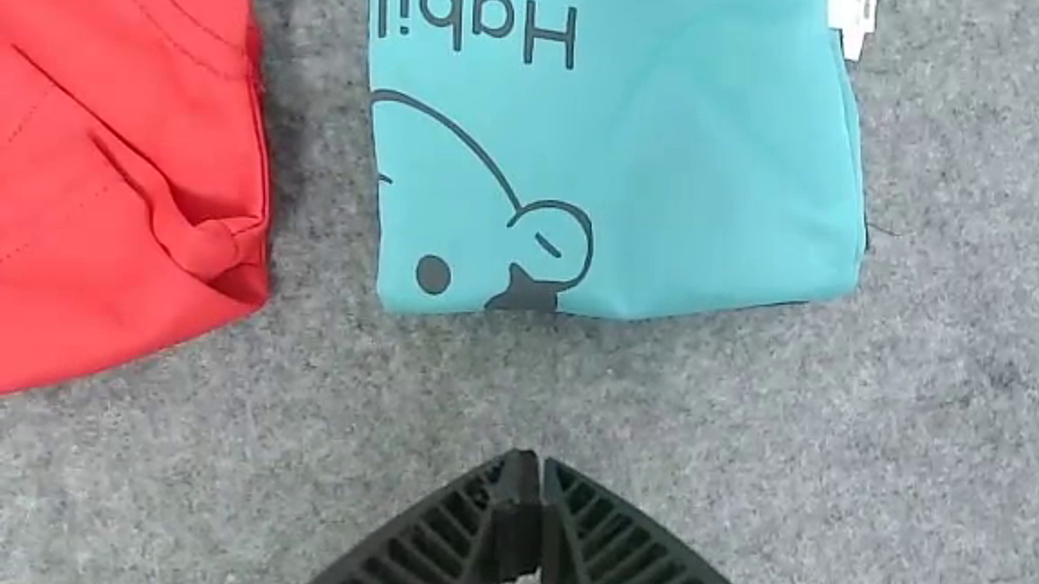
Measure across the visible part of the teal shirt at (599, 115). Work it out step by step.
Real span ~ 14.1 cm
Endpoints: (372, 115), (857, 115)
Span in pixels = 857 - 372 = 485 px
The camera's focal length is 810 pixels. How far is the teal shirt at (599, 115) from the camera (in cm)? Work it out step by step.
Depth = focal length * real span / span in pixels = 810 * 14.1 / 485 = 23.5 cm
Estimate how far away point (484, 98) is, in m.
0.241
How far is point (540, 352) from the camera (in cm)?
27.5
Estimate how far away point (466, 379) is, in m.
0.270
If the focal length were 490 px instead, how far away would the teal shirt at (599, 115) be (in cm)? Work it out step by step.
Depth = focal length * real span / span in pixels = 490 * 14.1 / 485 = 14.2 cm
